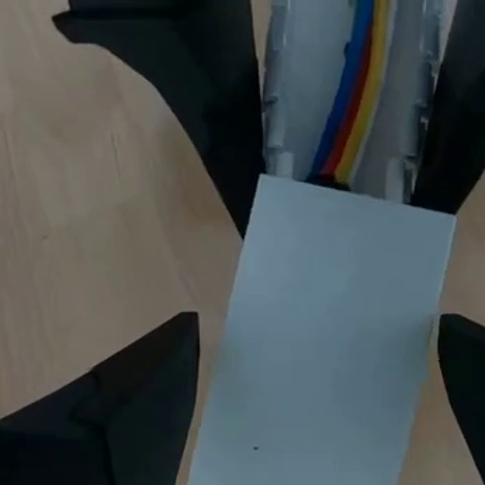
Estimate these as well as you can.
The gap from the gripper tips to the plain white cover at (319, 366) is around 0.3 inches.
